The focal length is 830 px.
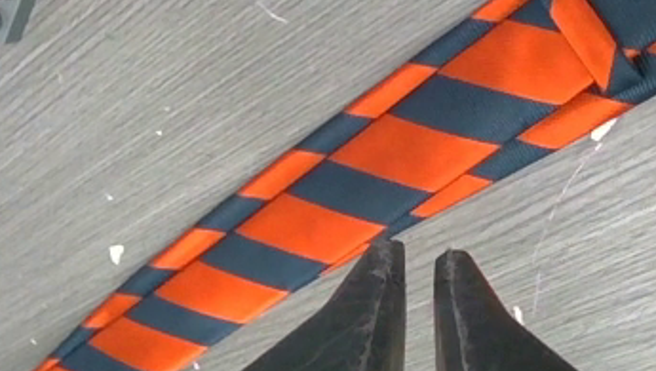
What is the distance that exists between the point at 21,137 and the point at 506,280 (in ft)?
0.737

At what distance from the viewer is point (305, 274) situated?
1.129 feet

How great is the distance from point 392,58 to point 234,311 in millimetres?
139

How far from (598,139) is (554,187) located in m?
0.024

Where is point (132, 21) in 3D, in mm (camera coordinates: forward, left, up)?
(337, 77, 65)

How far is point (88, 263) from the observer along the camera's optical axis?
39.6 cm

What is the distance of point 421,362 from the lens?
0.338 m

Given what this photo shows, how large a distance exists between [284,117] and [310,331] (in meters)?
0.226

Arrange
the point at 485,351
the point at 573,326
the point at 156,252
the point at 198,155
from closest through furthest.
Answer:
the point at 485,351 → the point at 573,326 → the point at 198,155 → the point at 156,252

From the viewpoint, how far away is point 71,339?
1.373 feet

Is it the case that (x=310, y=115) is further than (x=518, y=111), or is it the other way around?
(x=310, y=115)

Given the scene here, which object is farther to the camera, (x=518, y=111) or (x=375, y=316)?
(x=518, y=111)

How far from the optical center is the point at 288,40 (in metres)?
0.310

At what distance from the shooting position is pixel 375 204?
1.037 ft

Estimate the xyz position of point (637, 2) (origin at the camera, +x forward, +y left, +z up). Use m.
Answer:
(0.243, -0.096, 0.056)

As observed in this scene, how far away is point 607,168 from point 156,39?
0.182 meters

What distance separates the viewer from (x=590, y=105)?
0.863 feet

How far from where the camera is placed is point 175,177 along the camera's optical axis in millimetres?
357

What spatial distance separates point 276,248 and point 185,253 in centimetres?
4.6

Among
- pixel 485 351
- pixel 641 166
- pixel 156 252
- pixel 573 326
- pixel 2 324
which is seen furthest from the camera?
pixel 2 324

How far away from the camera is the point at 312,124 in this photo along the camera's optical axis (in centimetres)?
31.9

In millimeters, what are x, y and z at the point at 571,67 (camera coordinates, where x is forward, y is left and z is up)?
(258, -79, 38)

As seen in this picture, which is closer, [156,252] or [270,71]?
[270,71]
